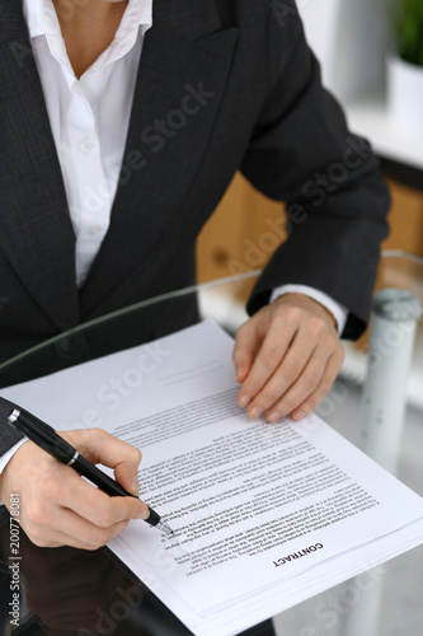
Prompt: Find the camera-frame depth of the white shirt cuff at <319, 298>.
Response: approx. 1.44 m

